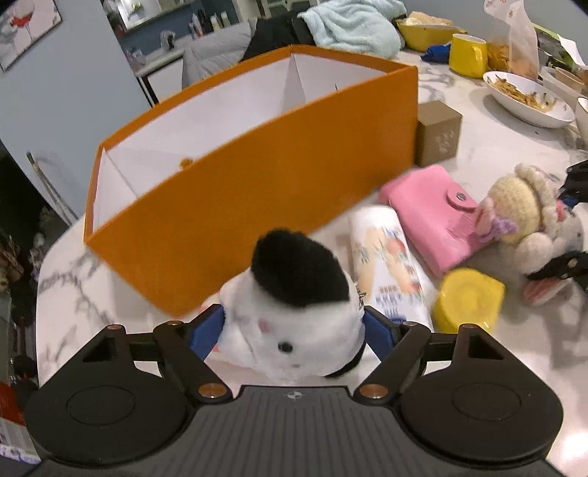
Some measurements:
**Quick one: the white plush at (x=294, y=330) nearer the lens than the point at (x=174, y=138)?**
yes

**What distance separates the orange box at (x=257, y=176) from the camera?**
approximately 6.9 inches

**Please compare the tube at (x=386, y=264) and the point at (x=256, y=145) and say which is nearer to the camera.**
the point at (x=256, y=145)

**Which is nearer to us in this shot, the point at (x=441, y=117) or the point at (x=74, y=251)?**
the point at (x=441, y=117)

